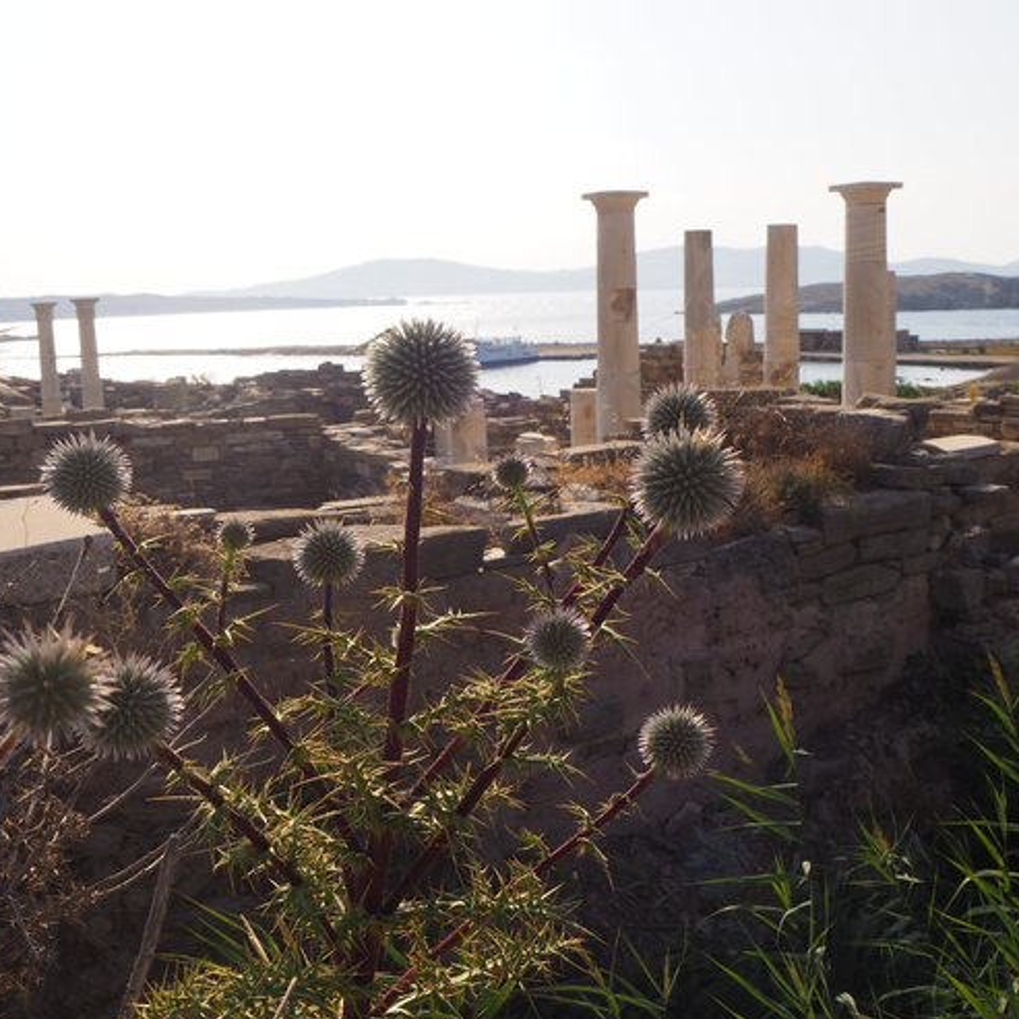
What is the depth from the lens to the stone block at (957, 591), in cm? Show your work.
Edges: (930, 591), (985, 591)
Real size across the line of sight ≈ 34.1 cm
Apparent size = 985 - 930 = 55 px
Focal length ≈ 1130 px
Depth = focal length × real size / apparent size = 1130 × 34.1 / 55 = 700.6 cm
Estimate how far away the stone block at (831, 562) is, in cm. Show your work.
Edges: (800, 572), (856, 550)
Real size across the line of sight ≈ 34.7 cm
Apparent size = √((856 - 800)² + (572 - 550)²) = 60 px
Depth = focal length × real size / apparent size = 1130 × 34.7 / 60 = 653.5 cm
